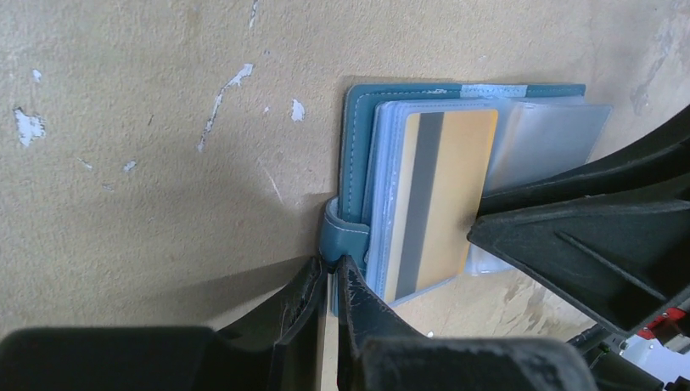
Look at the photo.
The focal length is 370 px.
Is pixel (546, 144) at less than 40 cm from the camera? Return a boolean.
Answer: True
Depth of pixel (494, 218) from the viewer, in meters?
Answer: About 0.161 m
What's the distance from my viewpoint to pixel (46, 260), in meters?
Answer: About 0.100 m
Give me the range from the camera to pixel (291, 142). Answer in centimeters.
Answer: About 12.7 cm
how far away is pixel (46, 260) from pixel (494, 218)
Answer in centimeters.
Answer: About 16.1 cm
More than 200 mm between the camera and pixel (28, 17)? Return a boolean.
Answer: False
